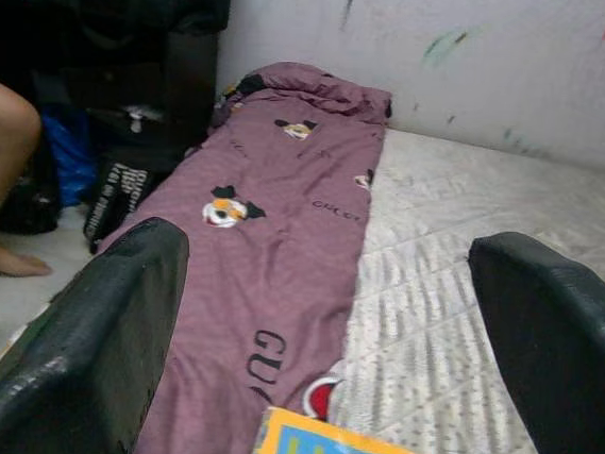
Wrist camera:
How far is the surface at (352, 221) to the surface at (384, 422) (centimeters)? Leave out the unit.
41.5
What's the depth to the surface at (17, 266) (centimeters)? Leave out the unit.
111.7
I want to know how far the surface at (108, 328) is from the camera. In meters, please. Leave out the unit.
0.061
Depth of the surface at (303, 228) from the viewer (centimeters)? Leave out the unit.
79.5
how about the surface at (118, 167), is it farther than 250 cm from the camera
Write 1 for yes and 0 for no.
0
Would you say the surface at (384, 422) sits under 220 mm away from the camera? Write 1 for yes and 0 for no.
0
